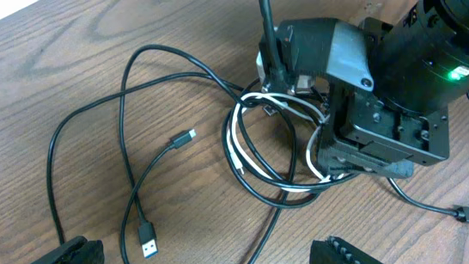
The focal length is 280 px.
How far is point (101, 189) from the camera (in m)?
0.277
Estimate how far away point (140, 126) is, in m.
0.305
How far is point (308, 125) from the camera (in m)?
0.307
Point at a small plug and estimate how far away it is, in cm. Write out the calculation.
Pixel: (146, 230)
Edges: (144, 223), (151, 257)
Size in pixels = √((151 − 144)² + (257 − 223)²) = 35 px
Physical size ≈ 3.0 cm
Distance from the camera = focal length × physical size ÷ size in pixels = 280 × 3.0 ÷ 35 = 24.0 cm
